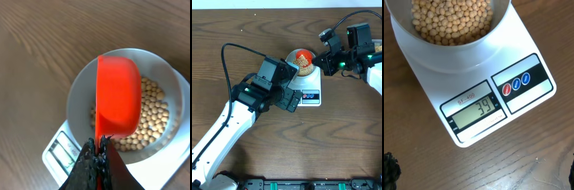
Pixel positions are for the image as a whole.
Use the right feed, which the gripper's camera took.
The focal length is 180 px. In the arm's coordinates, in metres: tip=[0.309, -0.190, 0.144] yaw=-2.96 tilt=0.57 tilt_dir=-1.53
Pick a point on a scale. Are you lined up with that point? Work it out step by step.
Scale: pixel (526, 42)
Going straight down, the gripper lands at: (474, 141)
Gap right in the picture ≈ 0.064 m
Gap up in the picture ≈ 0.128 m
Picture right, in the arm's axes = (cos(yaw), sin(yaw)) = (cos(-2.96), sin(-2.96)) = (-0.984, -0.181)
Picture up, in the arm's axes = (-sin(yaw), cos(yaw)) = (0.181, -0.984)
Move = gap right × picture right + gap up × picture up = 0.064 × (-0.984, -0.181) + 0.128 × (0.181, -0.984) = (-0.040, -0.138) m
New position = tip + move = (0.309, -0.190) + (-0.040, -0.138) = (0.269, -0.328) m
Distance to move = √((-0.040)² + (-0.138)²) = 0.144 m
Lined up (within 0.02 m)? 0.144 ≥ 0.02, so no
